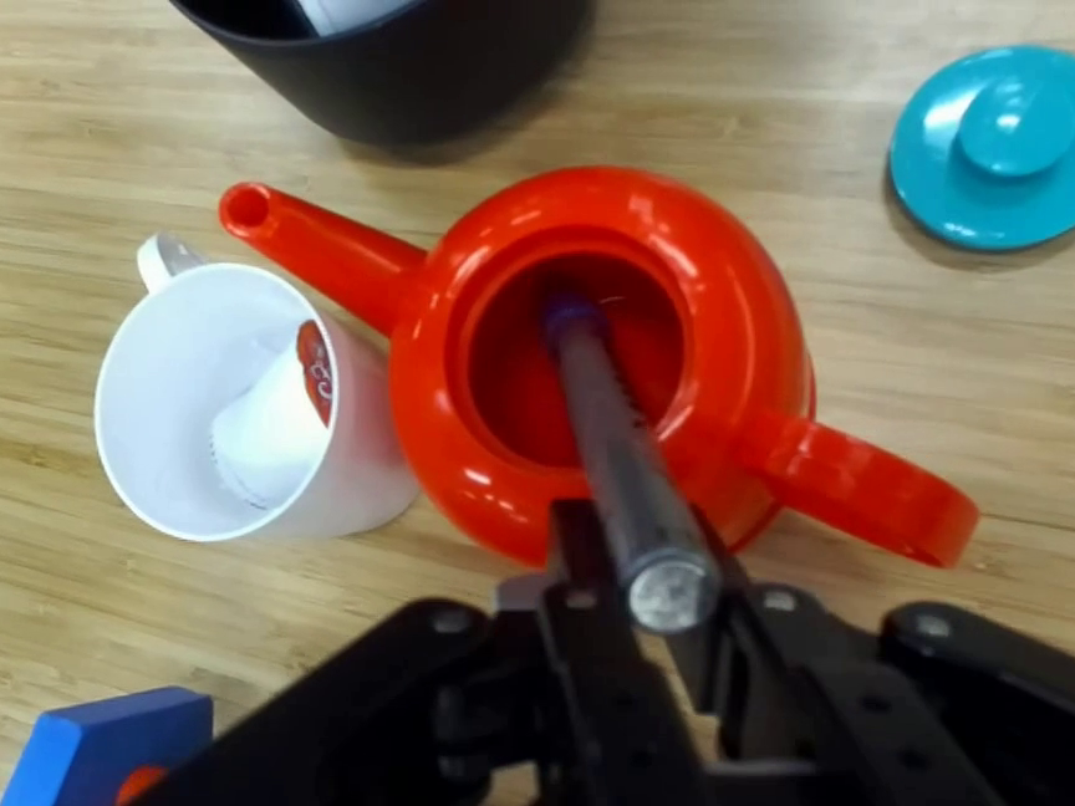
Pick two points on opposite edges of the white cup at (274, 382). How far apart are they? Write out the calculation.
True size ≈ 7.0 cm
Edge pixels: (223, 539), (303, 295)
Size in the image = √((303 - 223)² + (539 - 295)²) = 257 px
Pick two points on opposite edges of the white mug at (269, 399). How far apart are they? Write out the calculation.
True size ≈ 7.0 cm
Edge pixels: (224, 540), (304, 295)
Size in the image = √((304 - 224)² + (540 - 295)²) = 258 px
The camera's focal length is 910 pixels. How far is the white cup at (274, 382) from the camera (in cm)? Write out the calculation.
Distance = focal length · true size / size in the image = 910 · 7.0 / 257 = 24.8 cm
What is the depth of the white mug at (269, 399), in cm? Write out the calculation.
Distance = focal length · true size / size in the image = 910 · 7.0 / 258 = 24.7 cm
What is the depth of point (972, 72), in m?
0.249
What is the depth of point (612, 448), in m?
0.167
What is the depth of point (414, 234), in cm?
31.3
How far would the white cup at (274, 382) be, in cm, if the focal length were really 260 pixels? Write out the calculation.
Distance = focal length · true size / size in the image = 260 · 7.0 / 257 = 7.1 cm
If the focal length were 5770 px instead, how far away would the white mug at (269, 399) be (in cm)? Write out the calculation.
Distance = focal length · true size / size in the image = 5770 · 7.0 / 258 = 156.6 cm
